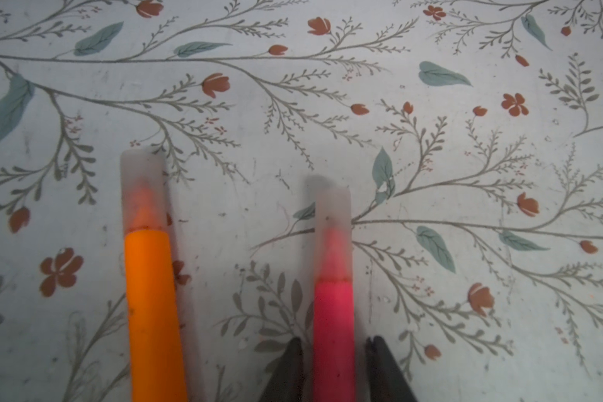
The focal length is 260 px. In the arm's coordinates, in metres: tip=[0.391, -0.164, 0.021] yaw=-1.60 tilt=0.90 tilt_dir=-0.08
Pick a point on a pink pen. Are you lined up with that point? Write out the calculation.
Pink pen: at (333, 333)
Spot straight below the gripper: (332, 354)
Offset right in the image: about 0.000 m
Offset up in the image: about 0.007 m
Image right, in the arm's axes = (cos(yaw), sin(yaw)) = (cos(-1.60), sin(-1.60)) = (-0.029, -1.000)
Image up, in the arm's axes = (-sin(yaw), cos(yaw)) = (1.000, -0.029)
Move = offset right * image right + offset up * image up = 0.000 * (-0.029, -1.000) + 0.007 * (1.000, -0.029) = (0.007, 0.000) m
Target = tip + move = (0.391, -0.164) + (0.007, 0.000) = (0.398, -0.164) m
Distance to move = sqrt(0.007^2 + 0.000^2) = 0.007 m
Lined up (within 0.02 m)? 0.007 < 0.02, so yes
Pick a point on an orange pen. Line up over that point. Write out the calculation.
Orange pen: at (154, 312)
Spot straight below the gripper: (332, 354)
Offset right in the image: about -0.063 m
Offset up in the image: about 0.013 m
Image right, in the arm's axes = (cos(yaw), sin(yaw)) = (cos(-1.60), sin(-1.60)) = (-0.029, -1.000)
Image up, in the arm's axes = (-sin(yaw), cos(yaw)) = (1.000, -0.029)
Move = offset right * image right + offset up * image up = -0.063 * (-0.029, -1.000) + 0.013 * (1.000, -0.029) = (0.015, 0.063) m
Target = tip + move = (0.391, -0.164) + (0.015, 0.063) = (0.406, -0.101) m
Distance to move = sqrt(0.015^2 + 0.063^2) = 0.065 m
Lined up before moving (within 0.02 m)? 0.065 >= 0.02, so no
